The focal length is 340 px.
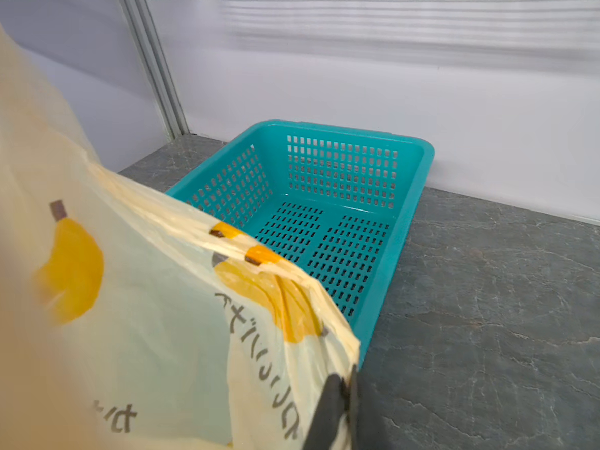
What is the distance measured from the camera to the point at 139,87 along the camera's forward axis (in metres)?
0.710

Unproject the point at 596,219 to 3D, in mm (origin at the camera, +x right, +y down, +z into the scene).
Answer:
(406, -7, 418)

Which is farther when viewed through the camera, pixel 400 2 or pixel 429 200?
pixel 429 200

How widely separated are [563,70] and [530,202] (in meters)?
0.175

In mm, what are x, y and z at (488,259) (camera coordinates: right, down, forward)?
(231, 39, 393)

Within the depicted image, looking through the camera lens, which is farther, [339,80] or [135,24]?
[135,24]

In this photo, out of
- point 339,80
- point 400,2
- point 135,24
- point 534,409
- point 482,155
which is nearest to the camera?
point 534,409

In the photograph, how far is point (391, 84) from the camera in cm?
48.6

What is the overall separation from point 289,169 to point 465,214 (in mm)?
263

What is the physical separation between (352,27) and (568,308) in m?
0.432

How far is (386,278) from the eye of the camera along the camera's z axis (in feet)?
0.868

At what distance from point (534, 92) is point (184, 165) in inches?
22.93

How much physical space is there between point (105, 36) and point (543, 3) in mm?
692

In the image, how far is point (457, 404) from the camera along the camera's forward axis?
28.9 centimetres

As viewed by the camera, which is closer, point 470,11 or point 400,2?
point 470,11

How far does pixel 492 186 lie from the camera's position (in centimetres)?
47.9

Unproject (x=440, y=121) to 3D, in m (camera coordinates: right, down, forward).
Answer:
(0.210, -0.144, 0.474)

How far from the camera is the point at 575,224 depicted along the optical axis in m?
0.407

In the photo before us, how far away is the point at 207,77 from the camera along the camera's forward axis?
68.0 cm

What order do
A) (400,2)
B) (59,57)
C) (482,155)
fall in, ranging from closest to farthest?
(400,2), (482,155), (59,57)

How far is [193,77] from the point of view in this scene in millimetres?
702

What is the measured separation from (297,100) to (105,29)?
36.2 cm

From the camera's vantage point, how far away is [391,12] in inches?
17.05
